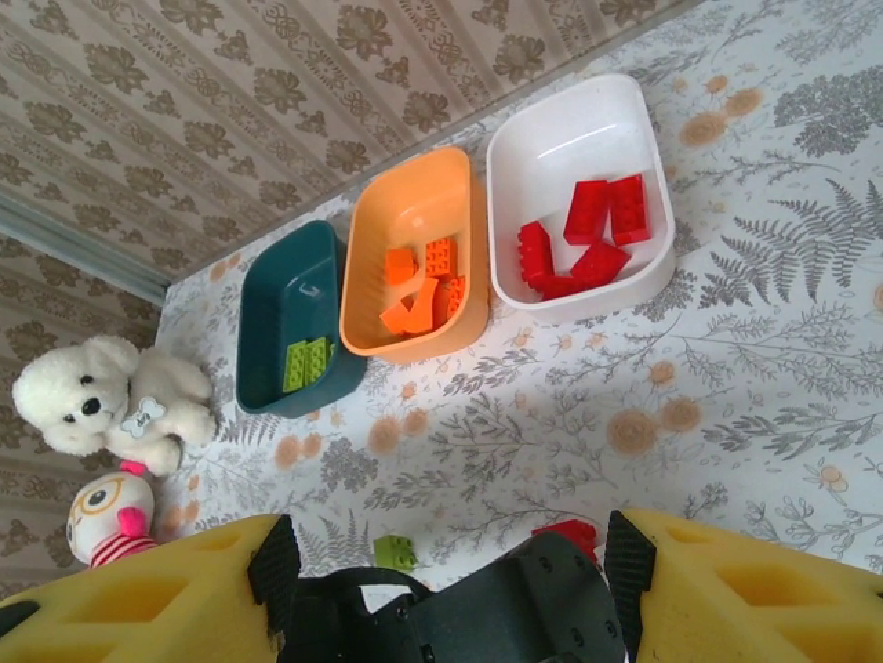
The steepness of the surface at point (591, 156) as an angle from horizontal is 4 degrees.
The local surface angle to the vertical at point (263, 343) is 7 degrees.
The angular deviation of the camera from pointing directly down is 41 degrees.
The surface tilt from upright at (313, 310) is 90 degrees.
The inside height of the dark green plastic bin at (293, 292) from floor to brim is 6.2 cm.
